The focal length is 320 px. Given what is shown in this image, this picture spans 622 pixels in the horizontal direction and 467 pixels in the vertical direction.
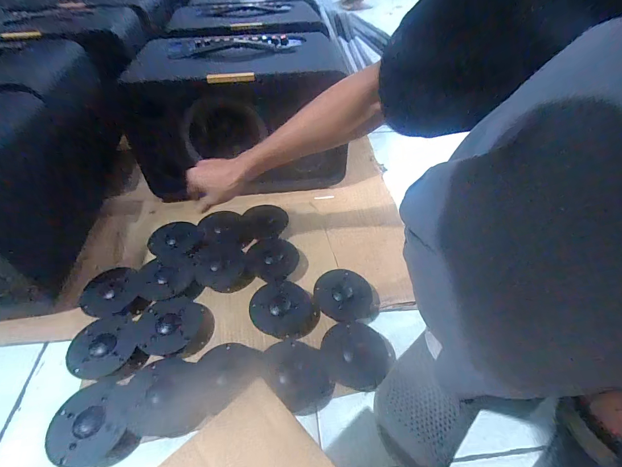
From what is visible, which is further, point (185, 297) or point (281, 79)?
point (281, 79)

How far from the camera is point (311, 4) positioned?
3.292 ft

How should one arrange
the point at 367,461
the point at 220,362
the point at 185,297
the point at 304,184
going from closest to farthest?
1. the point at 367,461
2. the point at 220,362
3. the point at 185,297
4. the point at 304,184

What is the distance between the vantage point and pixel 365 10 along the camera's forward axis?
81.57 inches

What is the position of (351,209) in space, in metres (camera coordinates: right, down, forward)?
(0.088, -0.052, 0.701)

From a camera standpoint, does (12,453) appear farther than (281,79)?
No

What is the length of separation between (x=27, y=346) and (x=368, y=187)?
26.95 inches

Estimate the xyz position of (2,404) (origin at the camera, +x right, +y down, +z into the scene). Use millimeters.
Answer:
(-417, 231, 434)

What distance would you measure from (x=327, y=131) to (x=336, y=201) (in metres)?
0.307

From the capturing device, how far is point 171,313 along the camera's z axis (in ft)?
1.623

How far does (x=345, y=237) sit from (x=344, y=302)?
159mm

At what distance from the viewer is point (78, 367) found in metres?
0.432

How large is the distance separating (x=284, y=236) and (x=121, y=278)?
0.283m

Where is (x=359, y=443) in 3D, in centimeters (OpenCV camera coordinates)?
(6.0, 26.1, 39.9)

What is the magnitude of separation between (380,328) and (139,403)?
0.340 metres

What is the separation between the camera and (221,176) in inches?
19.42

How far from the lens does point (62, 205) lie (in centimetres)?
62.6

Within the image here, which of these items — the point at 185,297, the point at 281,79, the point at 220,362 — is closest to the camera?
the point at 220,362

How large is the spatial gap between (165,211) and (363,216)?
42.4 cm

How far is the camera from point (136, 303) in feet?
1.634

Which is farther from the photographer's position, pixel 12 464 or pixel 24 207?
pixel 24 207

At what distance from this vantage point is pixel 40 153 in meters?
0.579

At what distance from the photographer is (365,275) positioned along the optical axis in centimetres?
57.4
